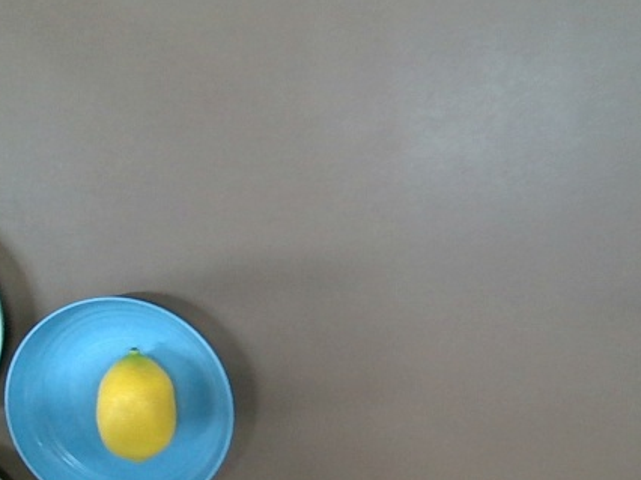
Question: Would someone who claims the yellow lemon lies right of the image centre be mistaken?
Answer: yes

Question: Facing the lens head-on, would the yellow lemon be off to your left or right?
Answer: right

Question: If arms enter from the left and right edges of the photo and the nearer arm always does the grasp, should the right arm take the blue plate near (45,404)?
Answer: no

